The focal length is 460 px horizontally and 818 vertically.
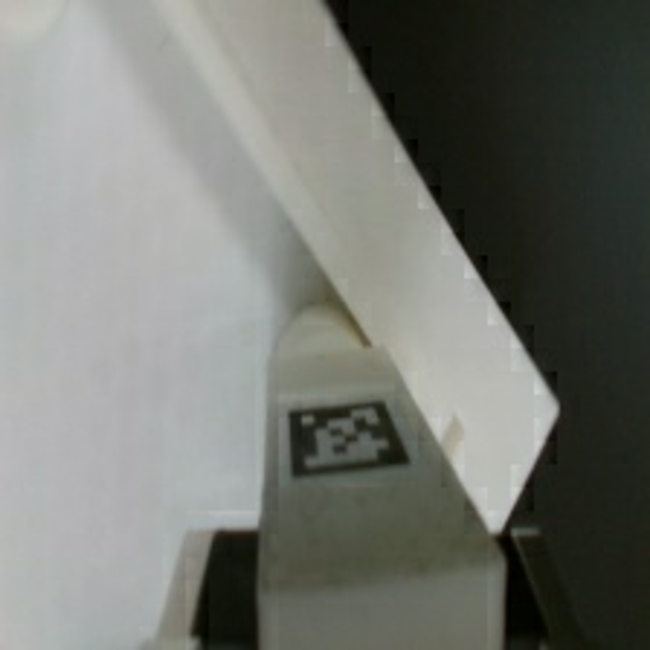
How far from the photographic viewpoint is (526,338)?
0.155m

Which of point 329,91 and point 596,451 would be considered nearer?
point 329,91

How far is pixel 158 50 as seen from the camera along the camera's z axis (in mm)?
134

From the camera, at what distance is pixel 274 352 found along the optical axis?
0.143 metres

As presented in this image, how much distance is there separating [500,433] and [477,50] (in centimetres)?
6.7

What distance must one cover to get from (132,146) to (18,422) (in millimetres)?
60

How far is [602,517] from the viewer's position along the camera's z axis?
16.5cm

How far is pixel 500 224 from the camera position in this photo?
150 mm

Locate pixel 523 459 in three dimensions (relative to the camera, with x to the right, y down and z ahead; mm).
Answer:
(55, 22, 130)

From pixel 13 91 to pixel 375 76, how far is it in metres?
0.106

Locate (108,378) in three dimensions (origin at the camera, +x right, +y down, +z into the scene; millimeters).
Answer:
(-69, 10, 143)

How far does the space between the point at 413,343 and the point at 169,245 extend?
7.5 centimetres

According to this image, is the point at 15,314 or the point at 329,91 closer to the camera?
the point at 329,91

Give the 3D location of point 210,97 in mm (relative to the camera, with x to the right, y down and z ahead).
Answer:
(-35, -37, 137)

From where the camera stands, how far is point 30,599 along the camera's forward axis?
0.489 feet

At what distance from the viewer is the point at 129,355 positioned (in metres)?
0.143

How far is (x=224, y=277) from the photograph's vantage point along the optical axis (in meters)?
0.143

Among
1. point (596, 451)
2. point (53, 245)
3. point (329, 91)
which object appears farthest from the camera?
point (596, 451)

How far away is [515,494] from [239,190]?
9.5 centimetres

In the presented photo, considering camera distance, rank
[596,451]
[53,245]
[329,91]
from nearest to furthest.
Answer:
[329,91], [53,245], [596,451]

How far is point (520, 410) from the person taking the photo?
12.8 cm

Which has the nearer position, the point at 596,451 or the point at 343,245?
the point at 343,245
